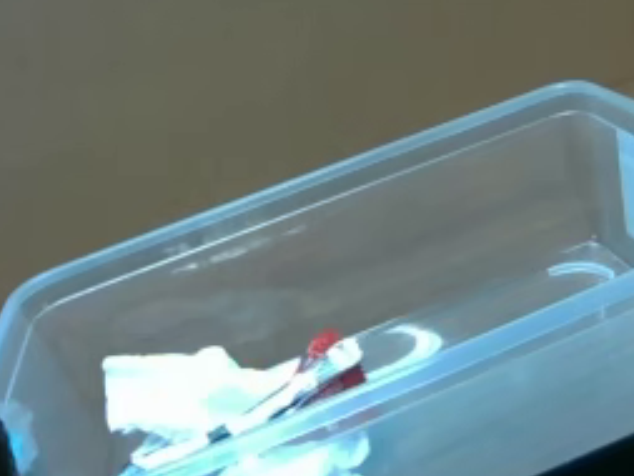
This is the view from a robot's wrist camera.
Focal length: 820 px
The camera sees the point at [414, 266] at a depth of 458 millimetres.
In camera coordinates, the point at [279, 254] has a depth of 439 millimetres.
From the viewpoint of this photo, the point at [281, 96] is 610 millimetres away.
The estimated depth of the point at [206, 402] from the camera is 403 millimetres.
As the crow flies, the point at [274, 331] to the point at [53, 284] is 117 millimetres.
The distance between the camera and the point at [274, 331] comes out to 457 millimetres.
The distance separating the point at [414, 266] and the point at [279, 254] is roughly 77 millimetres.
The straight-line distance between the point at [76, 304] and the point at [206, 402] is 82 millimetres.
